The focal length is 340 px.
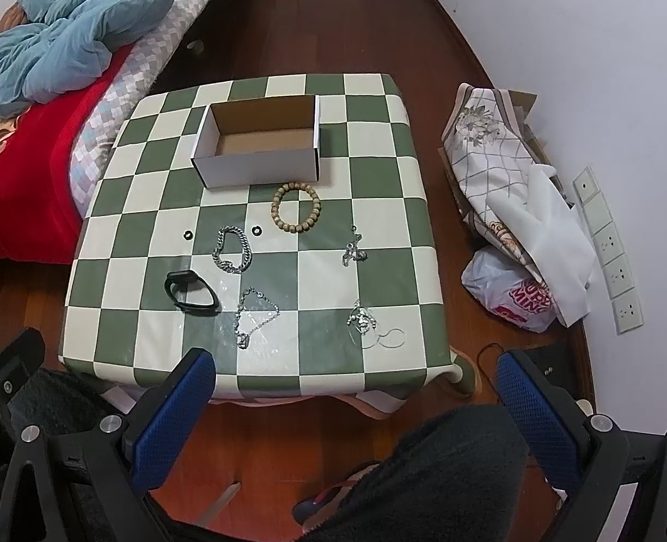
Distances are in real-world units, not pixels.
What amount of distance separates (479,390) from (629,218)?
0.59 metres

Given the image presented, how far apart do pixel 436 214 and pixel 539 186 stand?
36.0 centimetres

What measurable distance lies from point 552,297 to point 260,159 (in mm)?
665

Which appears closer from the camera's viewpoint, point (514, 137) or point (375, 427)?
point (375, 427)

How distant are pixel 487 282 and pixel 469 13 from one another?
137.5cm

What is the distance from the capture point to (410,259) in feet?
1.45

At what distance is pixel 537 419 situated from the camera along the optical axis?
0.07m

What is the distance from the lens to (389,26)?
145.6 centimetres

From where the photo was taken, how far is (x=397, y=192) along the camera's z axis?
0.48 meters

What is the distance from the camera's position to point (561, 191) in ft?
2.53

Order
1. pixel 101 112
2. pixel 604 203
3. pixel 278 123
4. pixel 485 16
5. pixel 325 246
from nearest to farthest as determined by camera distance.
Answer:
pixel 325 246, pixel 278 123, pixel 101 112, pixel 604 203, pixel 485 16

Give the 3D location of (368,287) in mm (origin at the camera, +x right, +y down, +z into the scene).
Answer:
(45, 21, 427)

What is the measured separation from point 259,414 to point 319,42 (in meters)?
1.60

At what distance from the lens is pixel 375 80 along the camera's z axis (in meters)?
0.59

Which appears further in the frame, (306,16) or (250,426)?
(306,16)

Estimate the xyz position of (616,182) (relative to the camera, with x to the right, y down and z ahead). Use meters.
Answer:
(0.688, -0.210, 0.580)

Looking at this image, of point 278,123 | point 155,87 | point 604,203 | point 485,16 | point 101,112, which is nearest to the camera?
point 278,123

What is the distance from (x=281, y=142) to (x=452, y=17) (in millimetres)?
1659

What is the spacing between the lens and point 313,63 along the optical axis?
4.256 ft

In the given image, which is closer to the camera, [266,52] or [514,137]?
[514,137]

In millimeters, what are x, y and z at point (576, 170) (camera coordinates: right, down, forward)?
(684, -279, 734)

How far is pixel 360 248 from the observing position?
1.469ft

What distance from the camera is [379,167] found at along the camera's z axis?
0.50 meters
